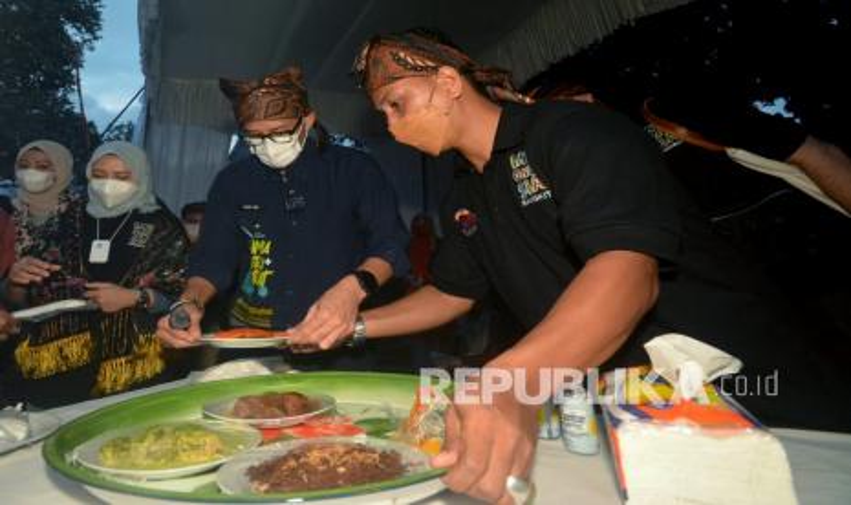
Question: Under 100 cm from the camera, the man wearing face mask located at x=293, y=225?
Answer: no

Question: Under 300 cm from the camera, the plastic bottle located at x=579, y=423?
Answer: yes

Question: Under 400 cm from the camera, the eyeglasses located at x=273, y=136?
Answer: yes

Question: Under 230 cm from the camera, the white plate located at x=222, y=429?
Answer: yes

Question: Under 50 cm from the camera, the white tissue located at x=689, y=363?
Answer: no

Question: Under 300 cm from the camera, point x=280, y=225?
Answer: yes

